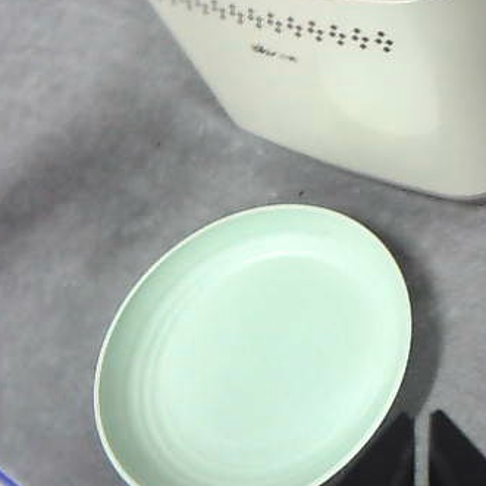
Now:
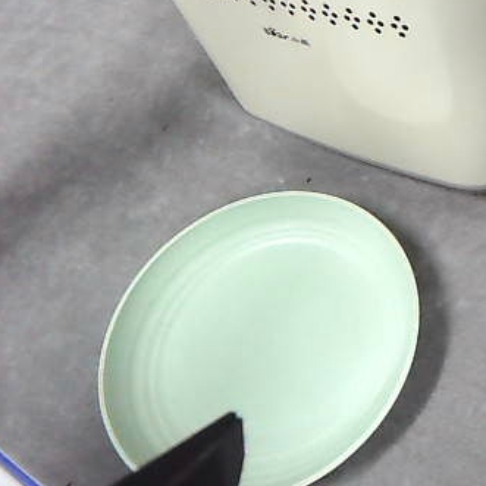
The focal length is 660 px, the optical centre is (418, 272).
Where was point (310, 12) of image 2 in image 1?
[296, 29]
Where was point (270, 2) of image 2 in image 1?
[257, 20]
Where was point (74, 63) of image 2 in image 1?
[68, 83]
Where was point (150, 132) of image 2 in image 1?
[144, 150]
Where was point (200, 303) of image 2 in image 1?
[194, 317]
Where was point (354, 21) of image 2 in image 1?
[339, 37]
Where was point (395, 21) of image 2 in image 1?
[380, 36]
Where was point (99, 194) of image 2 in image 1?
[93, 212]
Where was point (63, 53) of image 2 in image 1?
[58, 73]
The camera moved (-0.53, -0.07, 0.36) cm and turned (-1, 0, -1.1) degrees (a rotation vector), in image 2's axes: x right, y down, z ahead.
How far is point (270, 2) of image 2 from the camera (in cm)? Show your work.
Same point in image 1: (257, 20)
Lens distortion: small
Without the rotation = (257, 20) rotated by (1, 0, 1.1) degrees = (261, 4)
Disparity in x = 261 - 270 = -9 px, too small to triangulate
Depth by eye ≈ 34.8 cm
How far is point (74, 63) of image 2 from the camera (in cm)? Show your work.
Same point in image 1: (68, 83)
Lens distortion: small
Without the rotation = (68, 83) rotated by (1, 0, 1.1) degrees = (70, 64)
Disparity in x = 70 - 74 = -4 px, too small to triangulate
Depth by eye ≈ 60.3 cm
